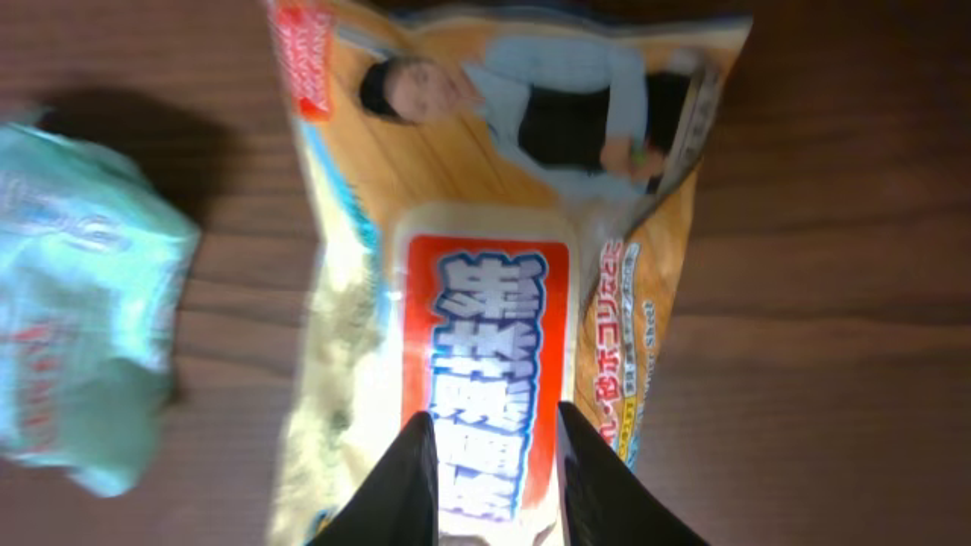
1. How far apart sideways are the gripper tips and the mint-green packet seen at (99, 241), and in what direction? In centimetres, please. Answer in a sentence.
The left-right offset of the mint-green packet seen at (99, 241) with respect to the end effector is 11.2 cm to the left.
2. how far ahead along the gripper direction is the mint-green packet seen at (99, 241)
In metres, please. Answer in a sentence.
The forward offset of the mint-green packet seen at (99, 241) from the gripper's fingertips along the gripper's pointing direction is 0.060 m.
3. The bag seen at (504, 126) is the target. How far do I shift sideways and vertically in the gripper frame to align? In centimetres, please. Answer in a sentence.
To line the gripper up with the bag seen at (504, 126) in its own frame, it should move 0.5 cm to the right and 5.5 cm up.
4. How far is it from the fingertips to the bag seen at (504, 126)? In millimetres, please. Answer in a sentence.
The gap between the jaw tips and the bag seen at (504, 126) is about 68 mm.
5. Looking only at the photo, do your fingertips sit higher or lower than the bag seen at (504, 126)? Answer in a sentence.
In the photo, the fingertips appear lower than the bag seen at (504, 126).
